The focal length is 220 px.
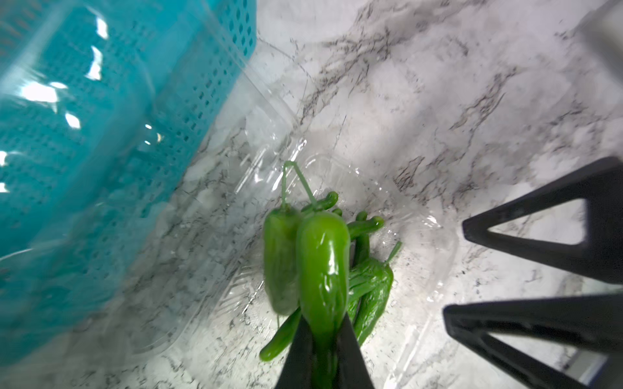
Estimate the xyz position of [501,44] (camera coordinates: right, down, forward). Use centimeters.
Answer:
(19.4, -15.2, 23.0)

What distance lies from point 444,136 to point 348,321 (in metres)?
0.199

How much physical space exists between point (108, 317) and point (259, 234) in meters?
0.146

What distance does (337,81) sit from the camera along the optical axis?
0.710 ft

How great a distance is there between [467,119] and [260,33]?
22.2cm

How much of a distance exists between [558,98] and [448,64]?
118mm

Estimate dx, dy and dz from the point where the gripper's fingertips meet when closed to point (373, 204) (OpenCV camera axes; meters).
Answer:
(0.053, -0.044, 0.108)

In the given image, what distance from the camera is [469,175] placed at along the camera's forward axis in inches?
8.28

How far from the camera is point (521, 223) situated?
0.207 metres

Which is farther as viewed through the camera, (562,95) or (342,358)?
(562,95)

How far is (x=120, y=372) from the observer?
0.605 feet

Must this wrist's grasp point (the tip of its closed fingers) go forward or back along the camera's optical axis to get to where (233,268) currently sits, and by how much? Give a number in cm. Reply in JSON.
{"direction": "forward", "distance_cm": 9.9}

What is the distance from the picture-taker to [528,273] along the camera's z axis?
20.2cm

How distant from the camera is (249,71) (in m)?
0.214

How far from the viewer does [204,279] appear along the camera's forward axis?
0.193m

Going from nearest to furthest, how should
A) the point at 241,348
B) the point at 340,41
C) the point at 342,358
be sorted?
1. the point at 342,358
2. the point at 241,348
3. the point at 340,41

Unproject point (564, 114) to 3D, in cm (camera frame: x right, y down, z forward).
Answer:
(25.2, -7.9, 22.1)

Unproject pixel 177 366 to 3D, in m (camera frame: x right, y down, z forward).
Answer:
(-0.120, 0.135, 0.185)

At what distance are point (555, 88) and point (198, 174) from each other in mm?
368

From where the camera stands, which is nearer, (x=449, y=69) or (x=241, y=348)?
(x=241, y=348)

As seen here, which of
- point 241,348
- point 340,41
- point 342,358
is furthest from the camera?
point 340,41

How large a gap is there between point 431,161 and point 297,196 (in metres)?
0.133

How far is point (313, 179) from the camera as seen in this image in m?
0.204

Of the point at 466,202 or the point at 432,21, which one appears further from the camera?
the point at 432,21

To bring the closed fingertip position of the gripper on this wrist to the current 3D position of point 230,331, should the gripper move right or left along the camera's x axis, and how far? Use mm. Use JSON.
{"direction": "left", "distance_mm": 76}

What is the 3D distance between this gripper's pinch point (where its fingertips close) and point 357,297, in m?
0.079

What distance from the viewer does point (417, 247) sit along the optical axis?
200mm
